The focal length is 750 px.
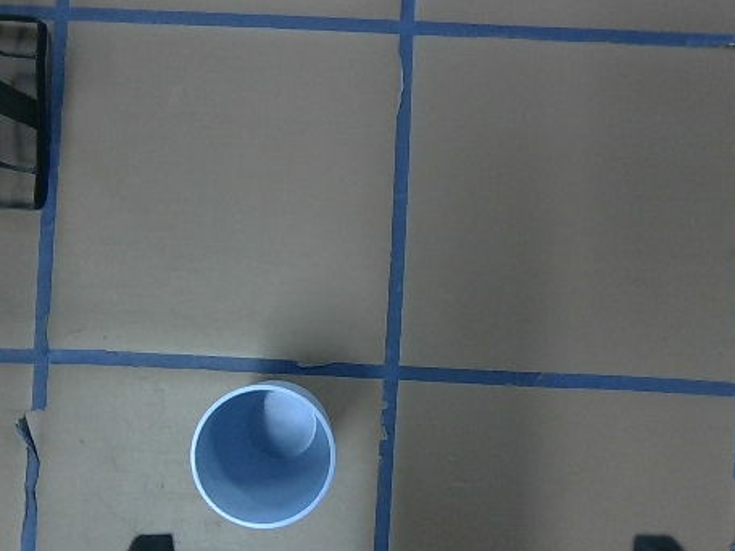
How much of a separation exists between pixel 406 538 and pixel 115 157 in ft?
1.088

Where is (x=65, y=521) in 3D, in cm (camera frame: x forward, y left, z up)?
(50.6, 20.9, -17.0)

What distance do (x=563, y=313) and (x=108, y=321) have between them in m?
0.313

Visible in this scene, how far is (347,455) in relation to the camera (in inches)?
20.19

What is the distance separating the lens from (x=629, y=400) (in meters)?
0.517

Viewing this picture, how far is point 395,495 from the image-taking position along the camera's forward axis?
0.513 metres

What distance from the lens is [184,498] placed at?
510 millimetres

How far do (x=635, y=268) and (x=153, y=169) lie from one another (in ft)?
1.110

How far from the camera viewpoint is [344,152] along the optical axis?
0.517 meters

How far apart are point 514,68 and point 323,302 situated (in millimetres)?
208

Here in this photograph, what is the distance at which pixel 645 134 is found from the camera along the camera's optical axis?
522 mm

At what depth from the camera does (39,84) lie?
1.657 feet

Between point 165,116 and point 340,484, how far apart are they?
0.281m

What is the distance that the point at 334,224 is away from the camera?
51.6cm

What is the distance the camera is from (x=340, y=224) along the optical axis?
516mm

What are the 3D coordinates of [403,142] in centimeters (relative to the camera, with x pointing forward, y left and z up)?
(51.8, -2.5, 9.2)

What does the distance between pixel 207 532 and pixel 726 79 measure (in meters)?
0.474

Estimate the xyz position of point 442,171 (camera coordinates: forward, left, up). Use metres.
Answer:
(0.518, -0.051, 0.072)
